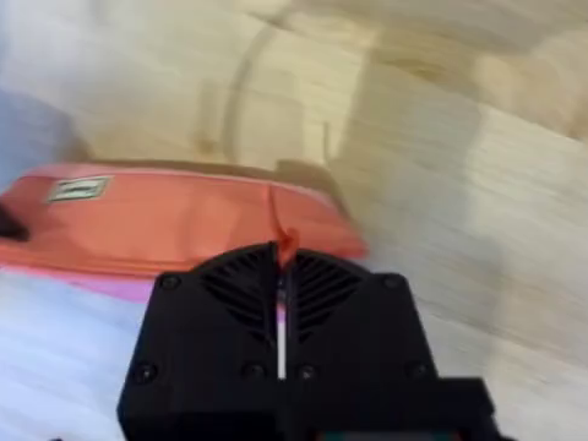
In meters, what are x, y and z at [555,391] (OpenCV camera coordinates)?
(0.189, 0.124, 0.333)

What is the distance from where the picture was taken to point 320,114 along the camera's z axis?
0.274 meters

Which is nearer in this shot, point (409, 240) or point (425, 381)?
point (425, 381)

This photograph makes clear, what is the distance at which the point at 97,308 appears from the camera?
34.5cm

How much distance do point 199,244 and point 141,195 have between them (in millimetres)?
54

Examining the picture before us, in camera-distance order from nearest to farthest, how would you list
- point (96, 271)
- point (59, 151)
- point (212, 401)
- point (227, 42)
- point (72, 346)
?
point (212, 401) → point (96, 271) → point (227, 42) → point (59, 151) → point (72, 346)

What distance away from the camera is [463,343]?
32.5 centimetres

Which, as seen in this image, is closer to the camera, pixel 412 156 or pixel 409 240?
pixel 412 156

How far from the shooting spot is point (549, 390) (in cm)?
33.3

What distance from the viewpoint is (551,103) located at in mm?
260

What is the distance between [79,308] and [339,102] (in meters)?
0.253

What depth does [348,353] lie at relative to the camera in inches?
5.04

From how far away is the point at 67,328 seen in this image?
0.355 metres

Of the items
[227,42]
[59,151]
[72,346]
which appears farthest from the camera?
[72,346]

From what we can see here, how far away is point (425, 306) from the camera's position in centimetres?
31.7

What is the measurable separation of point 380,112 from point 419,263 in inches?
4.16

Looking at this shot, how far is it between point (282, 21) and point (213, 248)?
0.137m

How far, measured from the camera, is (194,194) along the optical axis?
0.246 meters

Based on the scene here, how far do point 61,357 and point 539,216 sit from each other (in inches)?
14.70

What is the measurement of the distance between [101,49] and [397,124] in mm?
188

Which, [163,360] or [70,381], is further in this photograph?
[70,381]

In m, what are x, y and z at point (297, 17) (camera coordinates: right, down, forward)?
(0.002, -0.116, 0.255)

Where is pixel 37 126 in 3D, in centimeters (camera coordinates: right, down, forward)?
(-17.2, -6.3, 29.4)
